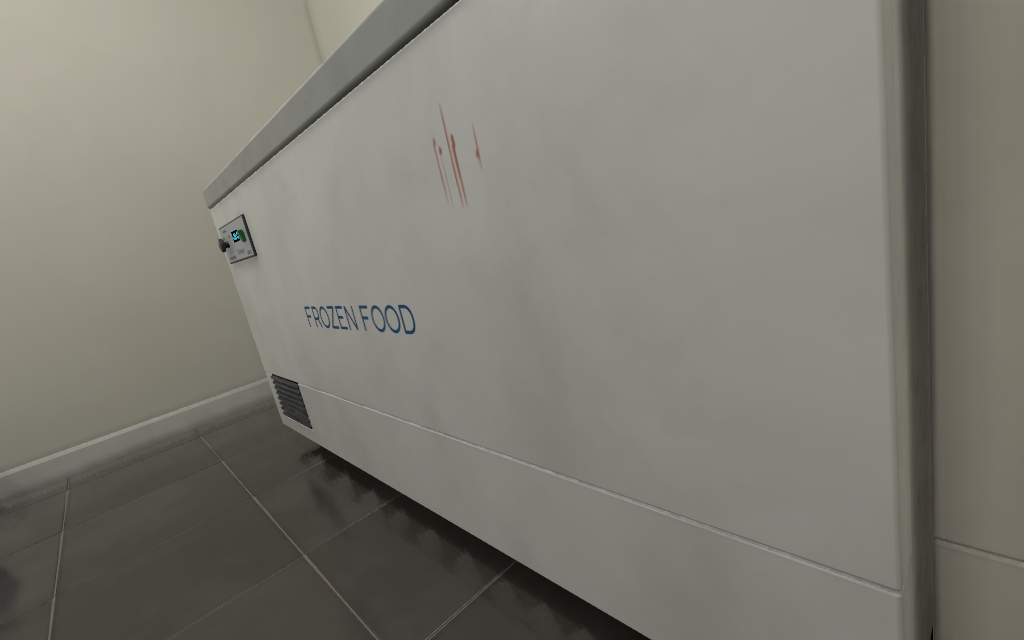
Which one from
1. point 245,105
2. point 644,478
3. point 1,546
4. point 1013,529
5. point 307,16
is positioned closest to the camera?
point 1013,529

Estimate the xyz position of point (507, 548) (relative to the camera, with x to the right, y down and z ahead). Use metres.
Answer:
(-0.007, 0.358, 0.716)

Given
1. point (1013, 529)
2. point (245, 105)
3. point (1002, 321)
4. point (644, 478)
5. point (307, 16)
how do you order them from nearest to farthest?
point (1002, 321), point (1013, 529), point (644, 478), point (245, 105), point (307, 16)

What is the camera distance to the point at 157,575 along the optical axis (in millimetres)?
989

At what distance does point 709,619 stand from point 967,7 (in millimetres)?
532

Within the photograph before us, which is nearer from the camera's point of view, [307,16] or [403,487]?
[403,487]

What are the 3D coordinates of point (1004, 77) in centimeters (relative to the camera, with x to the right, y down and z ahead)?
(29.3, -14.4, 27.2)

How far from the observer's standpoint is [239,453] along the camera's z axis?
62.28 inches

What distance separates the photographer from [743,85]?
305mm

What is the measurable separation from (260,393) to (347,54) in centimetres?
193.0

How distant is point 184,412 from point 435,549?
1.637 m

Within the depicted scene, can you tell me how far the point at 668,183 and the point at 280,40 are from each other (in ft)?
8.285

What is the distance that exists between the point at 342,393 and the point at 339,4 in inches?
76.53

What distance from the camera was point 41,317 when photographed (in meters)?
1.662

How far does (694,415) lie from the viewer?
40.6 centimetres

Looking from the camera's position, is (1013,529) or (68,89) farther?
(68,89)

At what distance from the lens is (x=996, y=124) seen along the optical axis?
279 mm

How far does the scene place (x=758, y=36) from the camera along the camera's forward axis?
0.291 m

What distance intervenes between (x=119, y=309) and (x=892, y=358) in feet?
7.711

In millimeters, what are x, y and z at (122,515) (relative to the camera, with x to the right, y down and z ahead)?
(-1112, 558, 1305)

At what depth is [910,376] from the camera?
34.6cm

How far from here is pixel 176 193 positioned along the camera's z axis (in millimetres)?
1925

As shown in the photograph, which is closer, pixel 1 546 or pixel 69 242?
pixel 1 546
